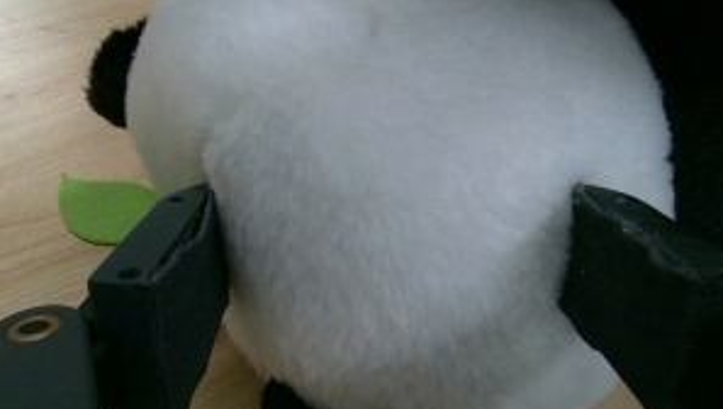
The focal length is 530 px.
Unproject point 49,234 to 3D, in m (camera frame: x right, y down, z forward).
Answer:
(-0.098, 0.010, 0.161)

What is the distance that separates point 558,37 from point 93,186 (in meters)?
0.15

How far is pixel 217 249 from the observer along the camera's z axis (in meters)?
0.09

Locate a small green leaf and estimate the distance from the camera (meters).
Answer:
(103, 208), 0.172 meters

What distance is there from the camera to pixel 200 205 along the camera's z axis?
0.297 feet

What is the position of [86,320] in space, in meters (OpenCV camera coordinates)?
(-0.037, 0.016, 0.070)

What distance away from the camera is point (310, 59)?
10.5 cm

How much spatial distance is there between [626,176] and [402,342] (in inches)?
1.96

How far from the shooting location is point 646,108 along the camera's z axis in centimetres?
10.9

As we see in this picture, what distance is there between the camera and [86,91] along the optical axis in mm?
198

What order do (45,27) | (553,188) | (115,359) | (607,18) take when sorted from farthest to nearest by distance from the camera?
(45,27) → (607,18) → (553,188) → (115,359)

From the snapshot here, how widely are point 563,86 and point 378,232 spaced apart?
46 millimetres

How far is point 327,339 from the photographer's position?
3.75 inches

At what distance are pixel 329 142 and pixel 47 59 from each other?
0.17 meters

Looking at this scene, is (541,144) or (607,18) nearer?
(541,144)

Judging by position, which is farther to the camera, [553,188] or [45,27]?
[45,27]

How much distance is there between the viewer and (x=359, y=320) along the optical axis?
0.326 ft

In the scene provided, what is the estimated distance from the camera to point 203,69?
0.358 feet
